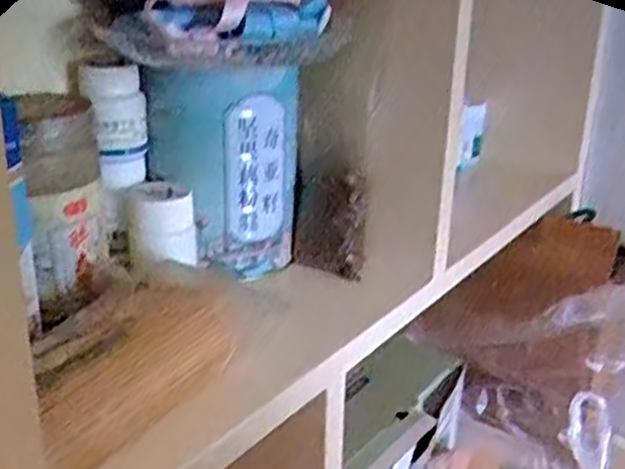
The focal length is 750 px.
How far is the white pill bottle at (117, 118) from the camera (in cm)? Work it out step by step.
Edge pixels: (97, 64), (128, 187)
Physical span: about 7.5 cm
Span in the image = sqrt((128 - 97)^2 + (187 - 64)^2) = 127 px
Depth = focal length * physical span / span in the image = 750 * 7.5 / 127 = 44.3 cm
